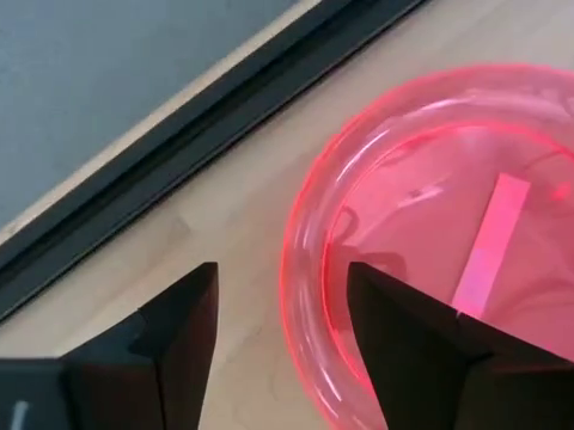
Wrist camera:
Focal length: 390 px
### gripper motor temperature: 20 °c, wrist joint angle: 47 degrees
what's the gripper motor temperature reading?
the gripper motor is at 20 °c.

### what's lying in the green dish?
the dish is pink, with a pink stick-like piece in it

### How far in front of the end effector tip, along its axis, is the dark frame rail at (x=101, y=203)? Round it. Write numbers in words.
four centimetres

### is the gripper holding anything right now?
it doesn't look like it, the jaws are open with the dish's rim between them.

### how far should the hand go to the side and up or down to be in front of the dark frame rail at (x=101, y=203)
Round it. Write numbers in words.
six centimetres left, then one centimetre up

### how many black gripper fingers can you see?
there are two black gripper fingers in view.

